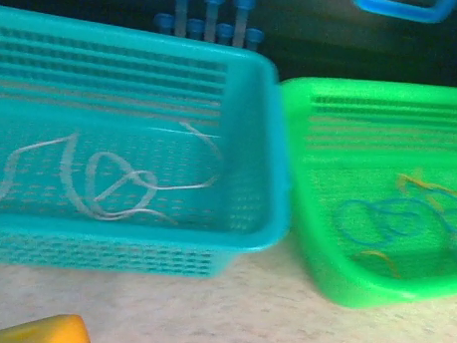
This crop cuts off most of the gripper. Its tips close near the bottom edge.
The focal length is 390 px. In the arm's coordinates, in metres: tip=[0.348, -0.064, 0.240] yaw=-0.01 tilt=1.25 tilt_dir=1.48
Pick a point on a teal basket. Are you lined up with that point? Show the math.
Teal basket: pixel (105, 249)
Going straight down, the gripper lands: below the picture
Gap right in the picture ≈ -0.092 m
Gap up in the picture ≈ 0.126 m
Picture right, in the arm's axes = (cos(yaw), sin(yaw)) = (cos(-0.01), sin(-0.01)) = (1.000, -0.010)
Picture up, in the arm's axes = (-sin(yaw), cos(yaw)) = (0.010, 1.000)
Move = gap right · picture right + gap up · picture up = -0.092 · (1.000, -0.010) + 0.126 · (0.010, 1.000) = (-0.091, 0.127) m
Goal = tip + move = (0.348, -0.064) + (-0.091, 0.127) = (0.257, 0.063) m
Distance to move = √((-0.091)² + 0.127²) = 0.156 m
Lined up (within 0.02 m)? 0.156 ≥ 0.02, so no
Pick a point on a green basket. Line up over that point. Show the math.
Green basket: pixel (433, 285)
Going straight down, the gripper lands: below the picture
Gap right in the picture ≈ 0.141 m
Gap up in the picture ≈ 0.108 m
Picture right, in the arm's axes = (cos(yaw), sin(yaw)) = (cos(-0.01), sin(-0.01)) = (1.000, -0.010)
Picture up, in the arm's axes = (-sin(yaw), cos(yaw)) = (0.010, 1.000)
Move = gap right · picture right + gap up · picture up = 0.141 · (1.000, -0.010) + 0.108 · (0.010, 1.000) = (0.142, 0.107) m
Goal = tip + move = (0.348, -0.064) + (0.142, 0.107) = (0.490, 0.043) m
Distance to move = √(0.142² + 0.107²) = 0.178 m
Lined up already (within 0.02 m)? 0.178 ≥ 0.02, so no
